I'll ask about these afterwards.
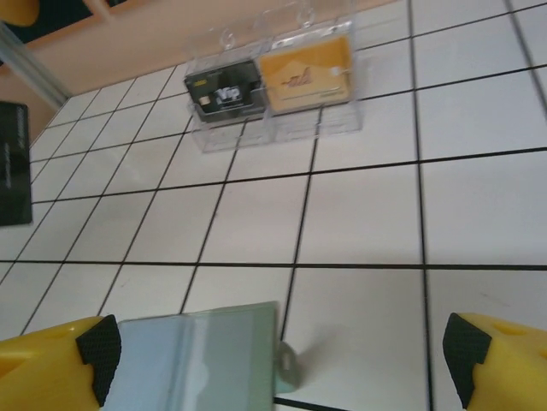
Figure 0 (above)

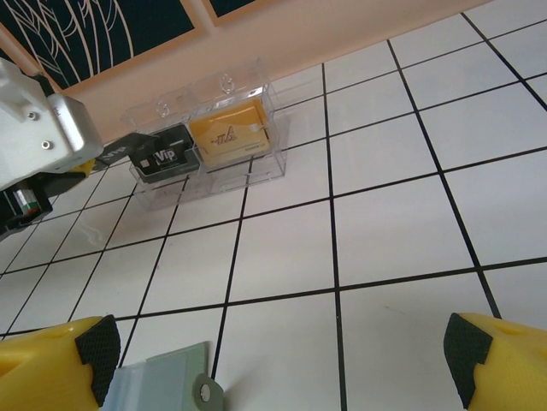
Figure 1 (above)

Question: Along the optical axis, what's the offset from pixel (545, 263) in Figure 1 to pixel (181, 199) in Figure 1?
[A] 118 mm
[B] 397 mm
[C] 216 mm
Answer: C

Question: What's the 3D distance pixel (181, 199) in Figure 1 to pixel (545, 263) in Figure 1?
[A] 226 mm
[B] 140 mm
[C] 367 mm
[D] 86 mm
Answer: C

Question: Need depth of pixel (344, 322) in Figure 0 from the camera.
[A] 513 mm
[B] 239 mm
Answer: B

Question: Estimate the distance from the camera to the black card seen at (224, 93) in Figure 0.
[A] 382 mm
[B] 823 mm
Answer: A

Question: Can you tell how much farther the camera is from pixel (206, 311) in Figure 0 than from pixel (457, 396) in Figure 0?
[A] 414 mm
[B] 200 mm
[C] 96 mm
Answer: C

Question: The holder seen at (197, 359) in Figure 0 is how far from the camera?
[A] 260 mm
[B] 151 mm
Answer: A

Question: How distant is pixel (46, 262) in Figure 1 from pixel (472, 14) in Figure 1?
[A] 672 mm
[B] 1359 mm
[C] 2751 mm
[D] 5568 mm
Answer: A

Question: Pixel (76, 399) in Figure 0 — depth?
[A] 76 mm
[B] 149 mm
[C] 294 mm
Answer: A

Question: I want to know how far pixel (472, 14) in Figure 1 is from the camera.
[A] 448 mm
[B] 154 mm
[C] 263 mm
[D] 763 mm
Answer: A

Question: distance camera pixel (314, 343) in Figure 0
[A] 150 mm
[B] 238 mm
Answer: B

